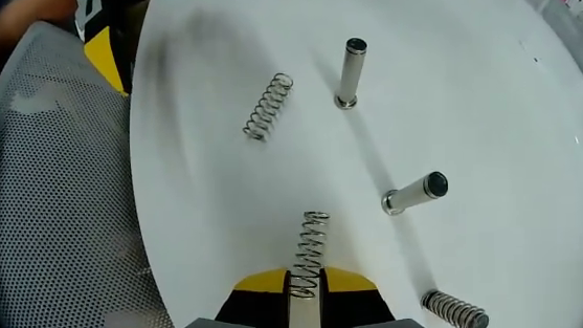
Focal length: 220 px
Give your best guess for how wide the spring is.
1.6 centimeters
